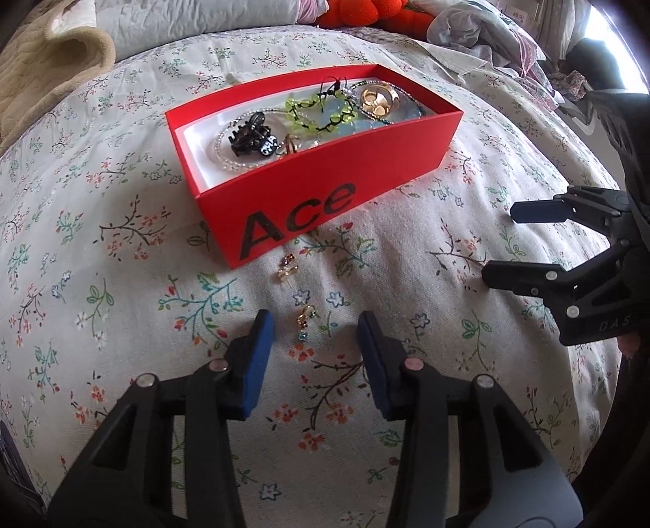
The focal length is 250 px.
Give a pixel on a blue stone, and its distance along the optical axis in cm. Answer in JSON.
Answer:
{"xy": [303, 335], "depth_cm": 11.4}

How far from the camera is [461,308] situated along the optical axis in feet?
0.382

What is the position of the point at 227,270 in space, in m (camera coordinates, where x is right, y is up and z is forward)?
(-0.046, -0.008, 0.127)

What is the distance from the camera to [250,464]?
0.077m

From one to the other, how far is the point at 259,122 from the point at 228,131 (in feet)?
0.091

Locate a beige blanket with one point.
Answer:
[53,61]

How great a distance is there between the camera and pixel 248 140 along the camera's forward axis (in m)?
0.120

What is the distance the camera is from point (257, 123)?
12.0 centimetres

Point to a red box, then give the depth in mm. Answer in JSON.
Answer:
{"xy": [325, 178], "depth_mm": 113}

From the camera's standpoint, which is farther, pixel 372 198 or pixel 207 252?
pixel 372 198

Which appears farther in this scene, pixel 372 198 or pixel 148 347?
pixel 372 198

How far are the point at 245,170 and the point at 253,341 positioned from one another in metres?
0.081

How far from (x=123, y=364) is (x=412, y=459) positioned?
133 mm

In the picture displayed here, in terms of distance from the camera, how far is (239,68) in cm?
29.5

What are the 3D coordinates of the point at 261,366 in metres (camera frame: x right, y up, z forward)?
(-0.020, -0.043, 0.088)

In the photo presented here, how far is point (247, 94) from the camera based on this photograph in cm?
13.8

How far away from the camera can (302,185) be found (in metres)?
0.107

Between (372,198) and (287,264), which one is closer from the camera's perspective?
(287,264)

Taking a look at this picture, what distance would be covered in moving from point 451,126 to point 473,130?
0.163 meters

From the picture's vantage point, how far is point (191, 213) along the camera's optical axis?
0.468 feet

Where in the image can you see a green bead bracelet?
(313,113)
